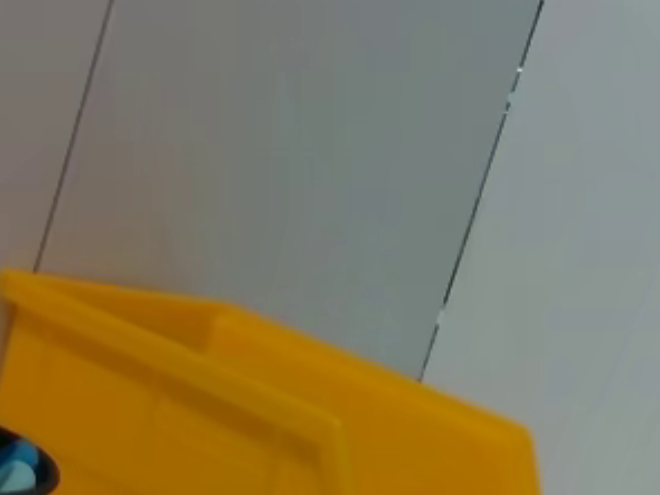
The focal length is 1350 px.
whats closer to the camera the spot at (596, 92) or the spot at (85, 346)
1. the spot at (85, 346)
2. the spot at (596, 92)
1
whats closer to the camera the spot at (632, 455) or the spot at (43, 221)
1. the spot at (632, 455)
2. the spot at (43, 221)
2
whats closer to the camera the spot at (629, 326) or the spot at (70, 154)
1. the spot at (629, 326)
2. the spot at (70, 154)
2
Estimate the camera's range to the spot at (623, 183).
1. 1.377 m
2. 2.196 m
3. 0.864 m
3
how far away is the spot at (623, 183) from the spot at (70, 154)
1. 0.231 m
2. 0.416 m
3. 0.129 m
2
